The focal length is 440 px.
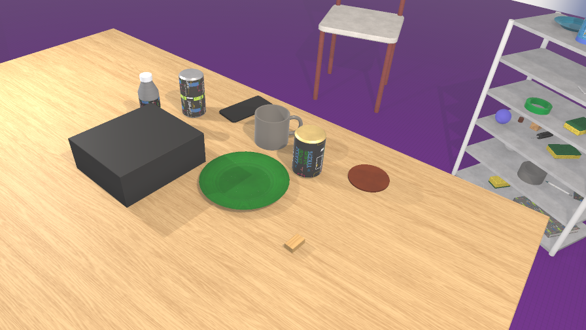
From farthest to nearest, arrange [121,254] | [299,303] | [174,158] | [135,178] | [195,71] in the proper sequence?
[195,71]
[174,158]
[135,178]
[121,254]
[299,303]

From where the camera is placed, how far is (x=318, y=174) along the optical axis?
1056 millimetres

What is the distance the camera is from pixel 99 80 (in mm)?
1358

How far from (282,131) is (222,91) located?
342 mm

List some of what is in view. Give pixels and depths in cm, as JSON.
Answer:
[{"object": "can", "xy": [309, 151], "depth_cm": 99.9}, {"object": "box", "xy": [138, 152], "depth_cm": 95.0}, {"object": "phone", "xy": [243, 109], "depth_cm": 126.8}]

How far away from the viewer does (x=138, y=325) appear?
2.383 ft

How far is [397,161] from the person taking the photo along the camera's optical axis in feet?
3.711

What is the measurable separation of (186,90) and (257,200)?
1.313ft

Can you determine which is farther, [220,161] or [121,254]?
[220,161]

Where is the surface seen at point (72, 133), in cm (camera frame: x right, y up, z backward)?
(-57.1, 8.0, -113.2)

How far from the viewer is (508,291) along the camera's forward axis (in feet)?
2.723

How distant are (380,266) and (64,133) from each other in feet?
2.813

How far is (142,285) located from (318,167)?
0.466 meters

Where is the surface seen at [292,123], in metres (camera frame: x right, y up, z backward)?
(-0.003, 0.118, -1.240)

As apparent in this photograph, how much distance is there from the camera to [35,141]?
1.097m

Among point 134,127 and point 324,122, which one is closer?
point 134,127

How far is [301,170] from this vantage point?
3.404ft

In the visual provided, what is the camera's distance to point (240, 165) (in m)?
1.067
